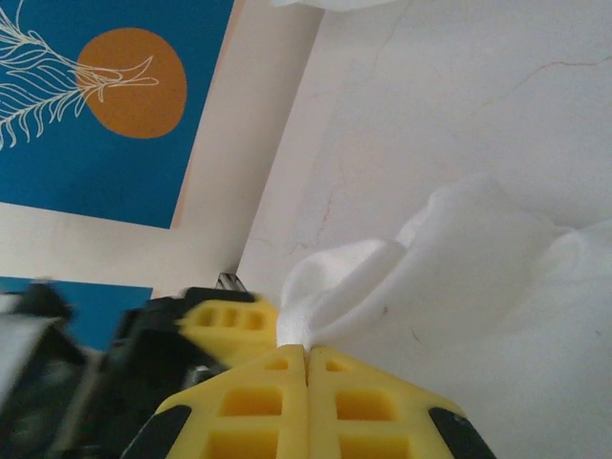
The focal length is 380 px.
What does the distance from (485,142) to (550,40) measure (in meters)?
0.092

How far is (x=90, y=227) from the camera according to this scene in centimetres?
61.1

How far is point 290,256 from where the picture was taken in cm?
57.3

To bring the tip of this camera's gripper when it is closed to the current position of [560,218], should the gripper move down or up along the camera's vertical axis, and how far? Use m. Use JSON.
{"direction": "up", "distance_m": 0.042}

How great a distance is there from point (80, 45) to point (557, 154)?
23.36 inches

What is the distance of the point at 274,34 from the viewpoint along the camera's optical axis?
0.640 metres

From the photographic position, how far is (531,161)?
0.994ft

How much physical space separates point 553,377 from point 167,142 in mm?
594

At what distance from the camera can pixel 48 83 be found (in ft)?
1.700

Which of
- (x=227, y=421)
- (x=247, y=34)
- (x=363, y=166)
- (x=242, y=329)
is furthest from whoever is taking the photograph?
(x=247, y=34)

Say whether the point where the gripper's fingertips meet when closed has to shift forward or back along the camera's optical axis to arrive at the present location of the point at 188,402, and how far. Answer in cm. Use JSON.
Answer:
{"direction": "back", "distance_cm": 2.9}

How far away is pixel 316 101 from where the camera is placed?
586 millimetres

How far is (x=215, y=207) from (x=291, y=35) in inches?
13.17

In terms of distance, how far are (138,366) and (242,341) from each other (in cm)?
5.0

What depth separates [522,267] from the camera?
24.5 centimetres

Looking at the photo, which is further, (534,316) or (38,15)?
(38,15)

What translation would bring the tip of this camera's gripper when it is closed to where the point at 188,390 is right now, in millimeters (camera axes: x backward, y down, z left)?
(25, -4, 23)

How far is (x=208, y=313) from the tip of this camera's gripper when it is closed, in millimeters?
106

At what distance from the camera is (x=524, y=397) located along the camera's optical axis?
0.762 ft

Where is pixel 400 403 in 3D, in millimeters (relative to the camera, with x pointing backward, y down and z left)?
(-66, 31, -17)

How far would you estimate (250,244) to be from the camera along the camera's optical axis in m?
0.690

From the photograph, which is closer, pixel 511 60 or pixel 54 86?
pixel 511 60

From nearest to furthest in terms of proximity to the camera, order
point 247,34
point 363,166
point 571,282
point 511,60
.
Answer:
point 571,282 < point 511,60 < point 363,166 < point 247,34

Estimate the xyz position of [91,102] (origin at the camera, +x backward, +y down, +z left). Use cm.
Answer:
(-55.0, -18.7, 31.4)

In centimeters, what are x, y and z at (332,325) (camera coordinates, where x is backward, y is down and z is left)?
(-15.5, 4.0, -1.2)

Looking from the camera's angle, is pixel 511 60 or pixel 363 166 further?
pixel 363 166

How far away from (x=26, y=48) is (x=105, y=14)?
0.112 m
